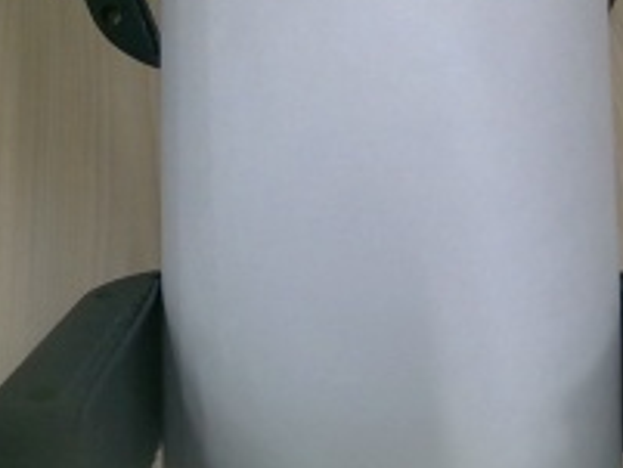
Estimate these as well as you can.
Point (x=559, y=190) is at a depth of 8.3 centimeters.
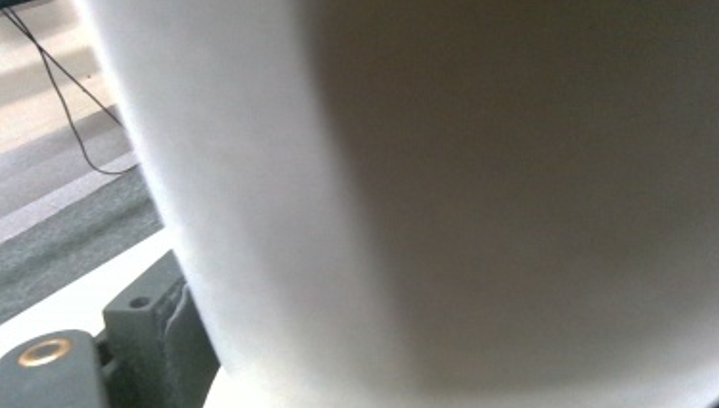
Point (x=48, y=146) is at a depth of 134.4 centimeters.
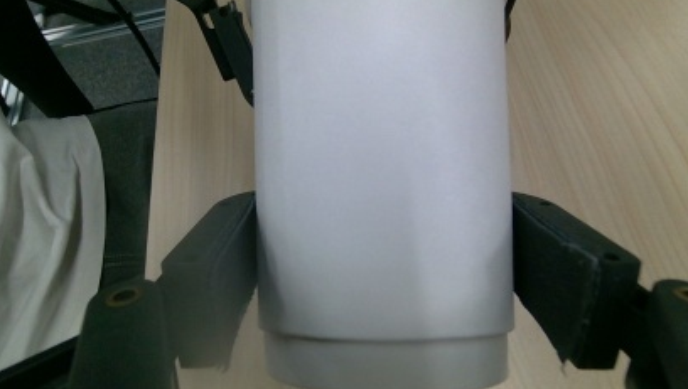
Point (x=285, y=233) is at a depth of 7.7 centimeters.
